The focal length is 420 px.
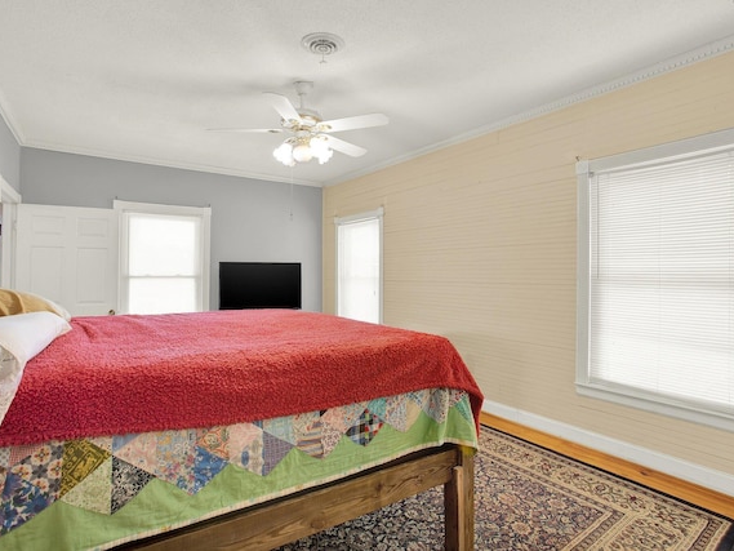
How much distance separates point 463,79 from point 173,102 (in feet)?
7.48

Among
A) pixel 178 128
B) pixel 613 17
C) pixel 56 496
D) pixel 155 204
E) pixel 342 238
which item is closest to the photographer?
pixel 56 496

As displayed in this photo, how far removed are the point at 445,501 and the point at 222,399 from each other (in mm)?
1187

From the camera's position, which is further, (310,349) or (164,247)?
(164,247)

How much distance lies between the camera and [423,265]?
4632 millimetres

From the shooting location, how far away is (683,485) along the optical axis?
8.49 feet

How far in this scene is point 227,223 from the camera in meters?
5.55

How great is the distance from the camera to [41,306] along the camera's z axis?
187cm

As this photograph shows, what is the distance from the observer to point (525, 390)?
3.61 meters

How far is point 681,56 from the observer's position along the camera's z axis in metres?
2.67

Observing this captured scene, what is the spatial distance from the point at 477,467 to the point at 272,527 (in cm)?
177

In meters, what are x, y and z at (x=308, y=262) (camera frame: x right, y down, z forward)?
(-0.87, -0.19, 6.26)

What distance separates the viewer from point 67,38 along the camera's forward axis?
2.47 metres

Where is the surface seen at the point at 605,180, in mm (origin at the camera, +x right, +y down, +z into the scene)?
(1756, -702, 3091)

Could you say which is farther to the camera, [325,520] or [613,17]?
[613,17]

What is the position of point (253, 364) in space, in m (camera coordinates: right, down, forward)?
(-0.40, 0.31, 1.46)

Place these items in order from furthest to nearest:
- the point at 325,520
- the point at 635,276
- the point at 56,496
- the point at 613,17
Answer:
the point at 635,276, the point at 613,17, the point at 325,520, the point at 56,496

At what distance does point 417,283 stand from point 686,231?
2538 millimetres

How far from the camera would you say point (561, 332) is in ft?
10.9

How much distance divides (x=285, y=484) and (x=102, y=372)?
0.72 metres

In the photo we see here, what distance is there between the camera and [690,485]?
259cm

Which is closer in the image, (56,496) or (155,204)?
(56,496)

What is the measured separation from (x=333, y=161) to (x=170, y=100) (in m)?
2.16
